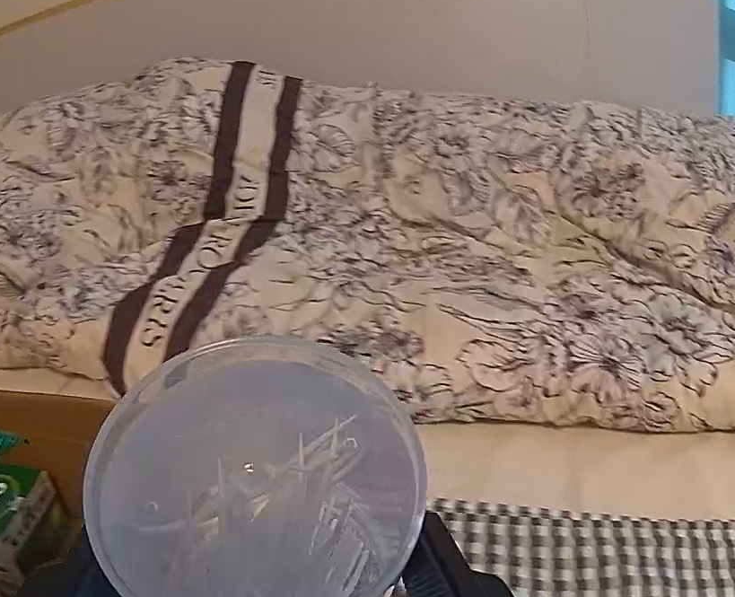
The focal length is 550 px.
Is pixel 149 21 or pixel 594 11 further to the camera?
pixel 149 21

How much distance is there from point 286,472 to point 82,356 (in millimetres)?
630

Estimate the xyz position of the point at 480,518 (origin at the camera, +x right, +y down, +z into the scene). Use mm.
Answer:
(102, 182, 439)

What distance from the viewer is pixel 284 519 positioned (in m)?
0.085

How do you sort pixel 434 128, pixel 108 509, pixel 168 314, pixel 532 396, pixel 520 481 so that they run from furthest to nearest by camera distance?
pixel 434 128, pixel 168 314, pixel 532 396, pixel 520 481, pixel 108 509

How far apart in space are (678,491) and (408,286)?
1.256 feet

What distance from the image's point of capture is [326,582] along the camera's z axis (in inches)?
3.17

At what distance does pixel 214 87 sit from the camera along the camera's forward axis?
2.841ft

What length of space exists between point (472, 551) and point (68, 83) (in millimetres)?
1487

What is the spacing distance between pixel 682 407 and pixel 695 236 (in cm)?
25.5

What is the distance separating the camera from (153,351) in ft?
2.011

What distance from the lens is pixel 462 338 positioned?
22.08 inches

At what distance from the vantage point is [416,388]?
541 millimetres

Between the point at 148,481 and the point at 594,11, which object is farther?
the point at 594,11

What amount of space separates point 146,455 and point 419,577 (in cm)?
5.7

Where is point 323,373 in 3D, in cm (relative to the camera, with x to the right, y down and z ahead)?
(-0.8, 1.4, 10.2)

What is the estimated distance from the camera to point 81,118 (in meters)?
0.860

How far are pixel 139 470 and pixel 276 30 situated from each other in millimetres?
1277

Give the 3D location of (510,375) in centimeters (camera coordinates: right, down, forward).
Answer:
(14.2, 7.2, 52.9)

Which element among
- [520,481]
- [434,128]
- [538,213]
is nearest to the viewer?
[520,481]

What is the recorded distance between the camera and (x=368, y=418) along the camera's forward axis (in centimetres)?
9.7

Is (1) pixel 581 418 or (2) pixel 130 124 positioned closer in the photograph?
(1) pixel 581 418

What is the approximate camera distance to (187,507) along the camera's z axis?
86 mm
